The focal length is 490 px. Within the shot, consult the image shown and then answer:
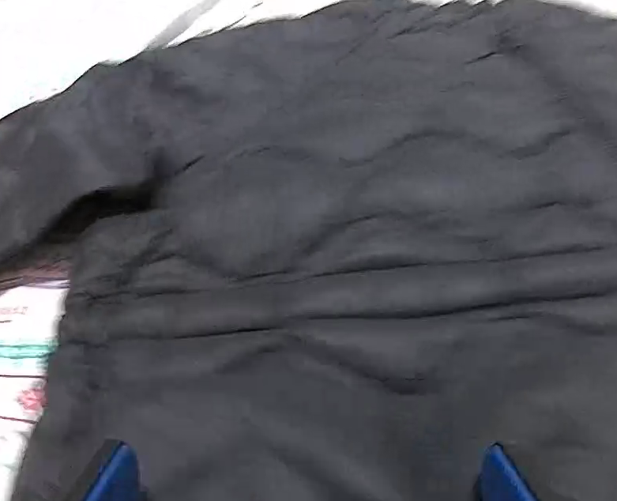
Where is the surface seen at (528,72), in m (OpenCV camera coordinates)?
(0.148, -0.126, 0.293)

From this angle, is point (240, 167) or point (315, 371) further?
point (240, 167)

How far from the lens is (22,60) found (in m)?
0.503

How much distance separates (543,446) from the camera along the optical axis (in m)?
0.131

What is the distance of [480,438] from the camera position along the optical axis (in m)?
0.137

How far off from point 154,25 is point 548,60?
16.26 inches

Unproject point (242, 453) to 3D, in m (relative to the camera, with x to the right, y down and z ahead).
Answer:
(-0.021, 0.063, 0.142)

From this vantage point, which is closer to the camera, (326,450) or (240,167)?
(326,450)

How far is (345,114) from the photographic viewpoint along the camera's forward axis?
26.4 centimetres

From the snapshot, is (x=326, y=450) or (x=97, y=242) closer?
(x=326, y=450)

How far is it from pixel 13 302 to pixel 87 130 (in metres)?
0.113

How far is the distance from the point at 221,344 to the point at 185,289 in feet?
0.116

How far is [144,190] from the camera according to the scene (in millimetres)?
242

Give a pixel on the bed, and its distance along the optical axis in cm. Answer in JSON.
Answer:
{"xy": [185, 12], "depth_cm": 50.9}

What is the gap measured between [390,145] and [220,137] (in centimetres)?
9.4

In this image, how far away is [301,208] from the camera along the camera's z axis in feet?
0.753

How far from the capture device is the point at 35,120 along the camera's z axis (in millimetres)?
291

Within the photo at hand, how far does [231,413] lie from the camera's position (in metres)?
0.155
